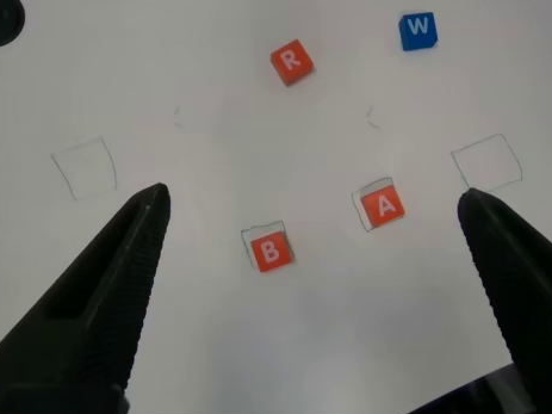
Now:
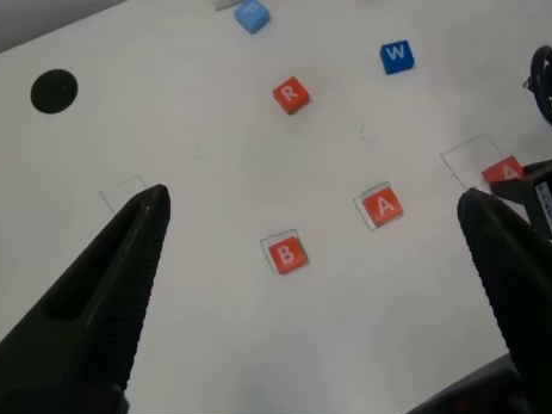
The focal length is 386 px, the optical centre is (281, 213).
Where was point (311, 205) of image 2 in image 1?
[303, 196]
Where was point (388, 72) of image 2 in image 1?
[405, 48]
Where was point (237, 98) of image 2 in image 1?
[227, 57]
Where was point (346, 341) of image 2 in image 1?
[327, 351]
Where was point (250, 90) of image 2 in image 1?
[244, 49]
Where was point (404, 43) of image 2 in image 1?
[429, 16]
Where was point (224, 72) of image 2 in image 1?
[214, 22]
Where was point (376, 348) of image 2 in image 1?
[358, 360]
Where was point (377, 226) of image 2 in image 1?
[374, 226]
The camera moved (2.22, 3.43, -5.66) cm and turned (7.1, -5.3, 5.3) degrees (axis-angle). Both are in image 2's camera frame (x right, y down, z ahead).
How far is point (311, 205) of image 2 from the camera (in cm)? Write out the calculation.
Same point in image 1: (303, 196)
Lens distortion: small
With the camera's turn undone = (303, 196) rotated by (-7.1, 5.3, -5.3) degrees = (340, 240)
Shift in y = 240 - 205 = 35 px
Pixels from centre = 240 - 213 = 27 px
Depth = (focal length * move down - pixels from centre * move ahead) / shift = (386 * 3.43 - 27 * (-5.66)) / 35 = (1323.98 - (-152.82)) / 35 = 1476.8 / 35 = 42.2 cm
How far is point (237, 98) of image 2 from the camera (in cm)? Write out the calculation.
Same point in image 1: (227, 57)
Lens distortion: small
With the camera's turn undone = (227, 57) rotated by (-7.1, 5.3, -5.3) degrees = (253, 115)
Shift in y = 115 - 98 = 17 px
Pixels from centre = 115 - 213 = -98 px
Depth = (focal length * move down - pixels from centre * move ahead) / shift = (386 * 3.43 - (-98) * (-5.66)) / 17 = (1323.98 - 554.68) / 17 = 769.3 / 17 = 45.3 cm
